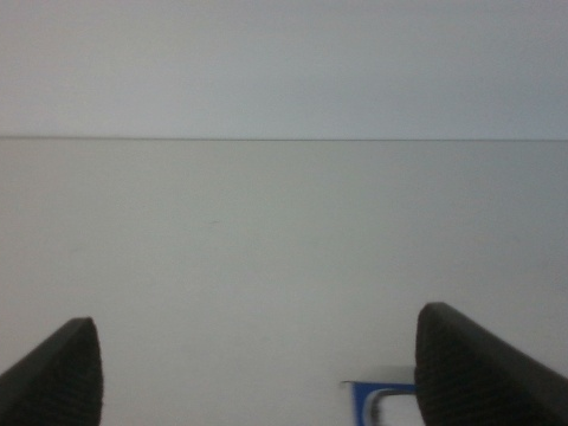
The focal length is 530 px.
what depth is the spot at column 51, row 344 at Looking through the camera, the spot at column 51, row 344 is about 0.094 metres away.
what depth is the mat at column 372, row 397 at Looking through the camera, the mat at column 372, row 397 is about 0.481 metres away.
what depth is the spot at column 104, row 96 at Looking through the camera, the spot at column 104, row 96 is about 0.556 metres away.
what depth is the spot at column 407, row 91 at Looking through the camera, the spot at column 407, row 91 is about 0.590 metres away.
